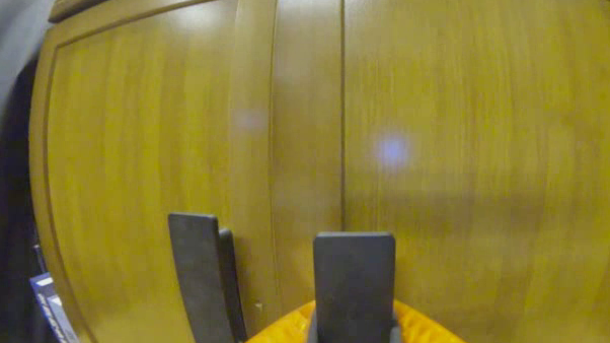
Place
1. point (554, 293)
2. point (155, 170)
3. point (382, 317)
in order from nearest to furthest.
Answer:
point (382, 317) → point (554, 293) → point (155, 170)

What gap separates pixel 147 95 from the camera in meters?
0.204

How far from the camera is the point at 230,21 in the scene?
0.601 ft

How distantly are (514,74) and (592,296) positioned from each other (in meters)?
0.162

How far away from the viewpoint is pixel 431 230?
0.487 feet

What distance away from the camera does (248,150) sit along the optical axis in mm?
178

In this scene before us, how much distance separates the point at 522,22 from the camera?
0.420 feet

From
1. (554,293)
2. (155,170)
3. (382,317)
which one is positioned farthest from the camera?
(155,170)

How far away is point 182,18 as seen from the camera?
7.56 inches

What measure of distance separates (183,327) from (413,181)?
0.213 m

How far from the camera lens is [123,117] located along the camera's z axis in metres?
0.211

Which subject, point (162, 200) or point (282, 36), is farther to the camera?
point (162, 200)

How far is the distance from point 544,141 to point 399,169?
7.9 cm

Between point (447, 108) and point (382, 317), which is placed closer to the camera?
point (382, 317)

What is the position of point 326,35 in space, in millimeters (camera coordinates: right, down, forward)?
(9, -77, 150)

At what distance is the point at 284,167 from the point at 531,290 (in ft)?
0.513

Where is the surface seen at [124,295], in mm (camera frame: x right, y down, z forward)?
(-161, 119, 231)

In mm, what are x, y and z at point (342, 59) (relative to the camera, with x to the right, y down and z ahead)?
(17, -62, 150)

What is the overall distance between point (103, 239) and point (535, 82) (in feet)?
1.063

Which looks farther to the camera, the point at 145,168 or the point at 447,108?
the point at 145,168

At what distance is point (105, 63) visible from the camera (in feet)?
0.700

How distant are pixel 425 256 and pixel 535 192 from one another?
6.9 centimetres

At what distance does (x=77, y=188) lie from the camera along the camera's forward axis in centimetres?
23.3
